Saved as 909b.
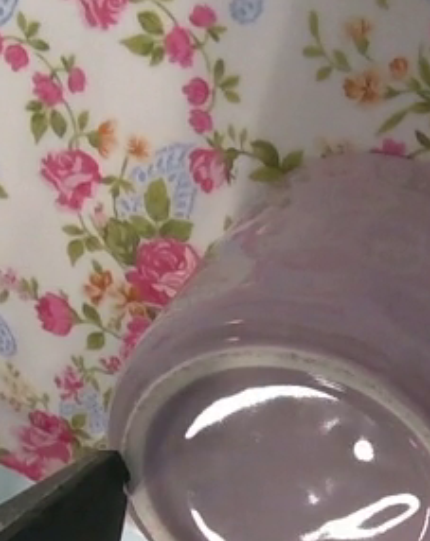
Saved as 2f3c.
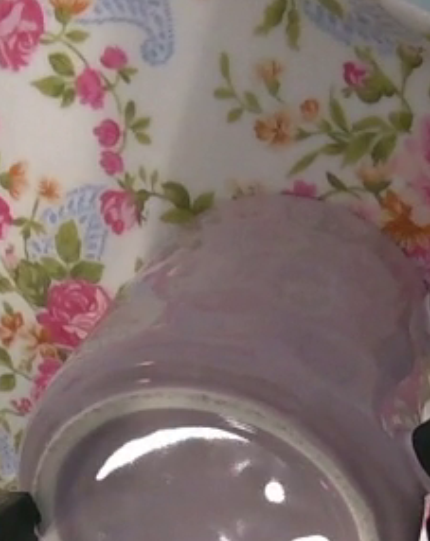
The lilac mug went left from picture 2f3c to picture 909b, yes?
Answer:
No
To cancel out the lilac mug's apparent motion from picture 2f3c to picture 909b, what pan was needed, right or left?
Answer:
Right
